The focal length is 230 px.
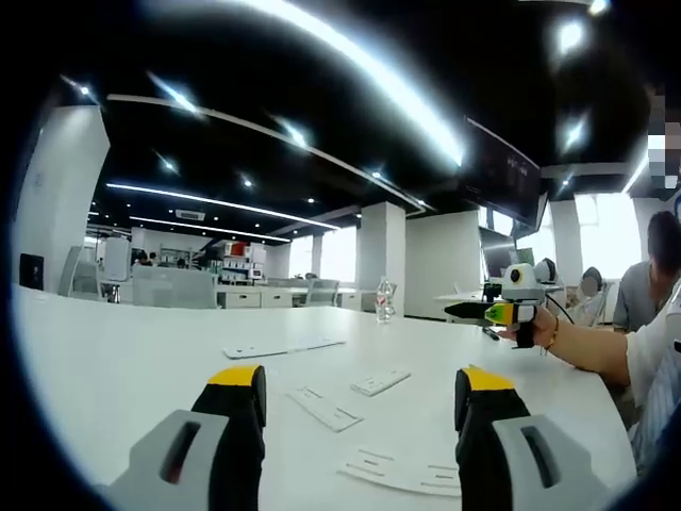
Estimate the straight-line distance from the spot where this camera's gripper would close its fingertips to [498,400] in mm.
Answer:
84

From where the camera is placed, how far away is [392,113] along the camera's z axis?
222.9 cm

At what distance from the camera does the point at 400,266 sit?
4.76 m

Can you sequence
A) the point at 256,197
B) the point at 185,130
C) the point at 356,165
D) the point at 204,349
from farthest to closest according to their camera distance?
1. the point at 256,197
2. the point at 356,165
3. the point at 185,130
4. the point at 204,349

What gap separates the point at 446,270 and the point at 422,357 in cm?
484.3

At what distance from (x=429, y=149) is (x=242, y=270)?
5.43 meters

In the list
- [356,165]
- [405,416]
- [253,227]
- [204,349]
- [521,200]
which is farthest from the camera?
[253,227]

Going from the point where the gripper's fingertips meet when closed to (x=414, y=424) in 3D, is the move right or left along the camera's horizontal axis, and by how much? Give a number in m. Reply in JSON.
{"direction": "right", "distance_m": 0.065}

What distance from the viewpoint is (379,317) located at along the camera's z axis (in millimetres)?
844

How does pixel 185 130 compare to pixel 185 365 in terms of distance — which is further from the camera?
pixel 185 130

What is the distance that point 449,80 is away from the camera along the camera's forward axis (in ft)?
5.01

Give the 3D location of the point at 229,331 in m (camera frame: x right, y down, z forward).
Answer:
(-0.348, 0.185, 0.523)

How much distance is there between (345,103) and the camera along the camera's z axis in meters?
2.10

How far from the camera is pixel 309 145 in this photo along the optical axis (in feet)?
8.29

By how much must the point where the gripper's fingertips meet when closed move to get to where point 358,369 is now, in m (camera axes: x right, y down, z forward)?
(0.005, 0.137, 0.242)

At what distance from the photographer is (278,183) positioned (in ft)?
13.02

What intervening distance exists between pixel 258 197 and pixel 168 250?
329.5cm

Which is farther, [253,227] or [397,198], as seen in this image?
[253,227]

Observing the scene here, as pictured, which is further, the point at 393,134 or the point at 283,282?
the point at 283,282

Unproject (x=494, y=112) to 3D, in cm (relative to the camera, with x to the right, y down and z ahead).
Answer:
(158.7, -174.5, 179.6)

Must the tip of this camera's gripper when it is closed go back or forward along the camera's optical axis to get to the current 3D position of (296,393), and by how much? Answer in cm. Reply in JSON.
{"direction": "forward", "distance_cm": 13.7}

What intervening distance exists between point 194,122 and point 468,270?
5682 millimetres

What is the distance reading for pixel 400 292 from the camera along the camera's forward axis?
4.64 metres

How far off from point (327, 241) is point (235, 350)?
5.92m

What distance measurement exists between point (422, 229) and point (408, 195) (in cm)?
129.8

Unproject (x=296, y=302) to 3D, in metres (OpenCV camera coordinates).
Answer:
(-0.745, 0.485, 2.682)

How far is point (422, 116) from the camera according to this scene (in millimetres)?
1982
